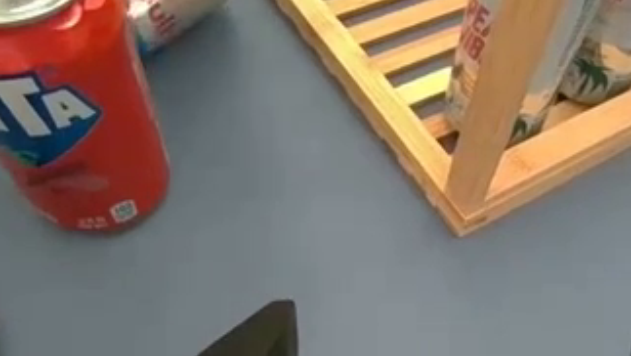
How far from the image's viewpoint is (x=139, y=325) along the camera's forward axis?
289 millimetres

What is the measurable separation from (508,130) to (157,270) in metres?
0.171

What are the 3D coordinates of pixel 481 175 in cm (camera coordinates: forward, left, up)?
(28.0, -7.5, 0.1)

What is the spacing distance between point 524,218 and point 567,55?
0.281 ft

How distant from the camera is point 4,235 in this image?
12.47 inches

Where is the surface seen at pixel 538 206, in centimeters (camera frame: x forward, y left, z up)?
(32.5, -11.9, -1.5)

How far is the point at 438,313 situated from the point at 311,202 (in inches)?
3.41

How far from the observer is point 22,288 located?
0.300 meters

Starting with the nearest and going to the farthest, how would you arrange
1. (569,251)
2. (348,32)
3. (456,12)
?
(569,251), (348,32), (456,12)

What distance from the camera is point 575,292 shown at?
29.5cm

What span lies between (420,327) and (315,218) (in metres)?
0.077

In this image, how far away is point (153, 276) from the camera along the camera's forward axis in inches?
11.95

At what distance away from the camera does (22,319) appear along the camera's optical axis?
0.958ft

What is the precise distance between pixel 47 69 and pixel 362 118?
173 mm

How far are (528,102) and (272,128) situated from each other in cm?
13.7

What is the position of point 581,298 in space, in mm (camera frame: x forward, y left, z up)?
(293, -131, -59)

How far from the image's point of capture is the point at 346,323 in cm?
28.7

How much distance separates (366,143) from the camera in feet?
1.150

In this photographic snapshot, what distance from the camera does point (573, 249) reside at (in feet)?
1.015

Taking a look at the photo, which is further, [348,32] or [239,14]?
[239,14]

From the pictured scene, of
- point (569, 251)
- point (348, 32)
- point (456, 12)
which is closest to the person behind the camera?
point (569, 251)

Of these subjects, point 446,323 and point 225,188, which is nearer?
point 446,323

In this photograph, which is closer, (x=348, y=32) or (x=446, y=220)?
(x=446, y=220)
